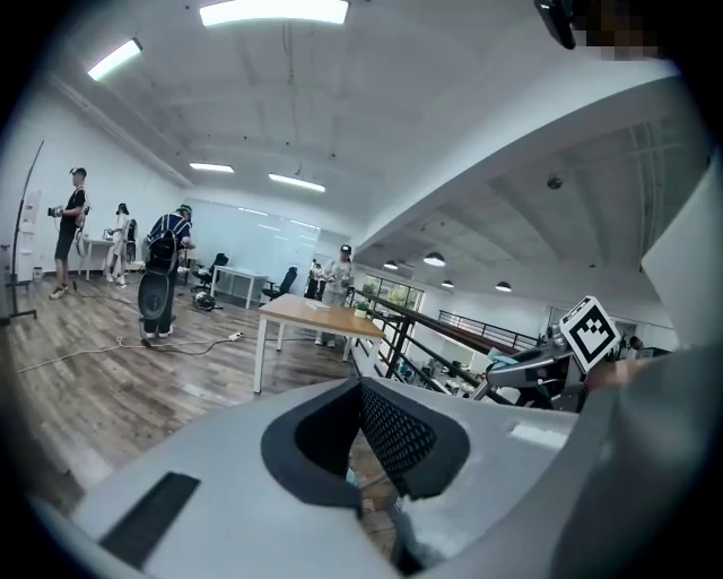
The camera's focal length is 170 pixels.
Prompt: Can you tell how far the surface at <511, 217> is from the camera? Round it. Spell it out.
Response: ten feet

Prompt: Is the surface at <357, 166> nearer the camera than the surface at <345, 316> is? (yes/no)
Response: no

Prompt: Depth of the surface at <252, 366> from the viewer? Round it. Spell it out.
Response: five feet

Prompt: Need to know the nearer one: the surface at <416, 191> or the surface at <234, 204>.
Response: the surface at <416, 191>

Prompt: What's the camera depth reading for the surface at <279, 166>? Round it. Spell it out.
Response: twelve feet

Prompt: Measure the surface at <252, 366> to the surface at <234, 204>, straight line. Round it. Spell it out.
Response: fifteen feet

